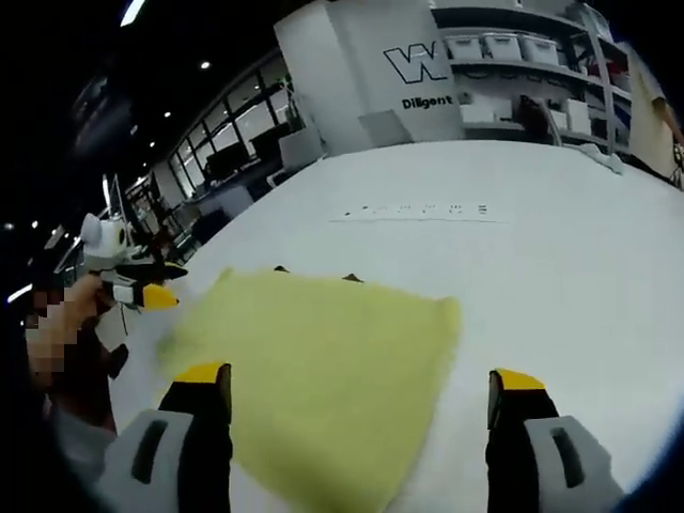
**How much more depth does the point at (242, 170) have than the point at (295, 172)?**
Roughly 401 mm.

